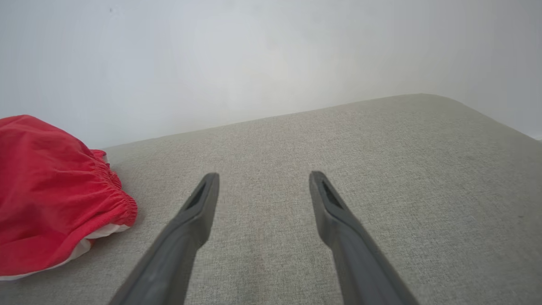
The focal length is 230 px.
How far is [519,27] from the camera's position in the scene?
1.563 ft

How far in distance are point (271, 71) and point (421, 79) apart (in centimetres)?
37.0

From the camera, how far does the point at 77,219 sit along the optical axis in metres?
0.190

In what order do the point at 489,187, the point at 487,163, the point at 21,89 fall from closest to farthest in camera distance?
the point at 489,187
the point at 487,163
the point at 21,89

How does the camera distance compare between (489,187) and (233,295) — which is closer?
(233,295)

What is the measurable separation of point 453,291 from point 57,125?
84.0 centimetres

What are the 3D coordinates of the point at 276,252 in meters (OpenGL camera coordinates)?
(0.005, -0.082, -0.183)

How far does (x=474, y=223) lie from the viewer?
17.6cm

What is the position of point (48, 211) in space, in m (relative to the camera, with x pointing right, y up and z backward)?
(-0.184, -0.049, -0.179)

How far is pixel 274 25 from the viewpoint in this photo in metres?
0.480

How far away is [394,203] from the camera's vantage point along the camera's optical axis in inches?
7.99

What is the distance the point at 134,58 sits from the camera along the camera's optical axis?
506mm

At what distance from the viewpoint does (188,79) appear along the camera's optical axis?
536mm

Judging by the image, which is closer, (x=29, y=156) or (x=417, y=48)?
(x=29, y=156)

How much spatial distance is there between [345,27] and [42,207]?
22.08 inches

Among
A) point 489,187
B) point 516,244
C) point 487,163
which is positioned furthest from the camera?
point 487,163

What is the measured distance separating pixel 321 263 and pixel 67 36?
2.193 ft

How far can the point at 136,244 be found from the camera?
0.686 feet

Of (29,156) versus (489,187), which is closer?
(29,156)

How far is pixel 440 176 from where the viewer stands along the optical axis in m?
0.222

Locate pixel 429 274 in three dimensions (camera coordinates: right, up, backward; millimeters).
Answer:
(112, -86, -154)

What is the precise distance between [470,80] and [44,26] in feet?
3.289

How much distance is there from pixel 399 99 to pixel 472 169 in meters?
0.218
